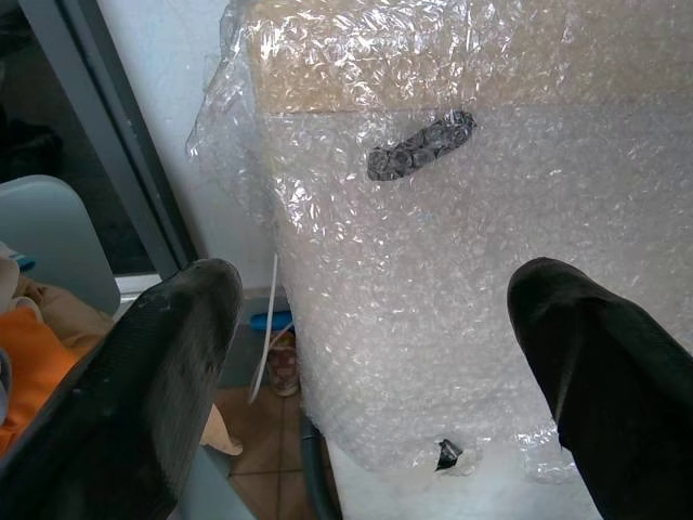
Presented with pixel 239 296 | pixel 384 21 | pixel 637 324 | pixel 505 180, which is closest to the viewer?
pixel 637 324

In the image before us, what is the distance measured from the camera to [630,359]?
64 millimetres

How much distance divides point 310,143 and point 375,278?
93 mm

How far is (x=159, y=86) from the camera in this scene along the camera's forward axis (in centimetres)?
78.4

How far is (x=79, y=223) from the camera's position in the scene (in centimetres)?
50.7

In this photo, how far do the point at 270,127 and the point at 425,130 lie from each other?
81 mm

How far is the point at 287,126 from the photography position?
232 mm

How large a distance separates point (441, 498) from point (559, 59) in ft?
2.011

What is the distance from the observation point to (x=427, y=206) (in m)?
0.246

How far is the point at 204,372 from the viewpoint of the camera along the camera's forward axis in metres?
0.081

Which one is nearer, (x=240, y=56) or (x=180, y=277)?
(x=180, y=277)

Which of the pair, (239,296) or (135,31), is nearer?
(239,296)

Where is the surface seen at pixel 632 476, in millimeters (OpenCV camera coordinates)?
(42, 32, 64)

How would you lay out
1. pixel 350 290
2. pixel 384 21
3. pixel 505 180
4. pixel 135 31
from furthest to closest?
pixel 135 31, pixel 350 290, pixel 505 180, pixel 384 21

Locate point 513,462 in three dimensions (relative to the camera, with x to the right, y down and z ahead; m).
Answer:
(0.131, 0.163, 0.349)

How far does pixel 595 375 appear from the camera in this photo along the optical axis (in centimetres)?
7.1

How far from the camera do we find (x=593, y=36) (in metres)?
0.199

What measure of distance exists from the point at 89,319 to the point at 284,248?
0.228 meters

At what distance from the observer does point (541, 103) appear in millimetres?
214

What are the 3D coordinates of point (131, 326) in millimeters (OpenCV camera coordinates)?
(-33, 11, 67)

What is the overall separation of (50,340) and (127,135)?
590 millimetres

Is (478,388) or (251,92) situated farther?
(478,388)

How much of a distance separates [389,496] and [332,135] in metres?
0.573
